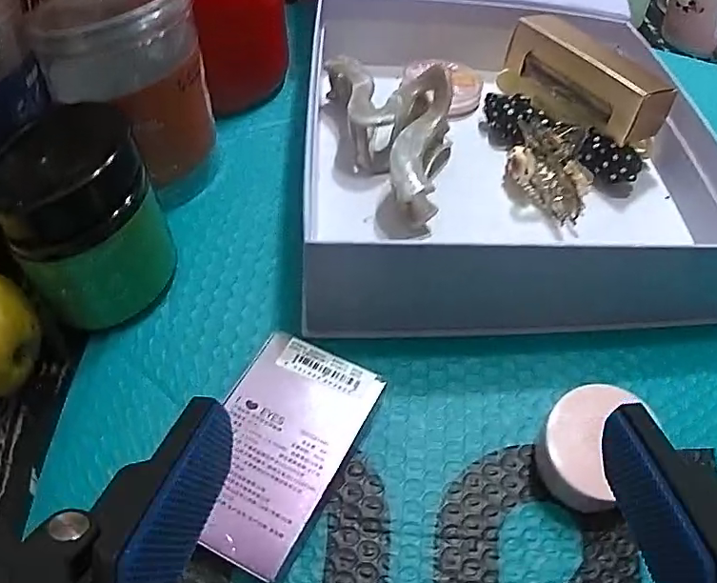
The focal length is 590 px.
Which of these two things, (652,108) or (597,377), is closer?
(597,377)

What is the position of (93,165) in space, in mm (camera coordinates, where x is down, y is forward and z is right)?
(-46, 203, -102)

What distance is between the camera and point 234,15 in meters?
0.301

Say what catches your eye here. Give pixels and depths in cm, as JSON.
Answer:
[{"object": "purple card", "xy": [301, 459], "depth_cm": 20.3}]

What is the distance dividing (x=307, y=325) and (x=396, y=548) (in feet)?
0.326

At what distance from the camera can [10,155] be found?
21.3 centimetres

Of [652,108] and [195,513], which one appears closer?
[195,513]

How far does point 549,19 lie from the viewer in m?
0.330

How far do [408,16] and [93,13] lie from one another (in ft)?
0.696

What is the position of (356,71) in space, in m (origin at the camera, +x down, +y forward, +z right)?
(-0.125, 0.317, -0.002)

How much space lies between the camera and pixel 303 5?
43.4 cm

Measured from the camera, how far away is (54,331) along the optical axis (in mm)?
250

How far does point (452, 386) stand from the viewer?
24.1cm

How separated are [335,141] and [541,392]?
7.19 inches

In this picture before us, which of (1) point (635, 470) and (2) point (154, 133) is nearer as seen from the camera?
(1) point (635, 470)

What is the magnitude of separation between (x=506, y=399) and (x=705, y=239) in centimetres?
15.7

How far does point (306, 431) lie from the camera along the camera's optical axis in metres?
0.209

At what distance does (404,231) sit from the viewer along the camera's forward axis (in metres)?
0.290
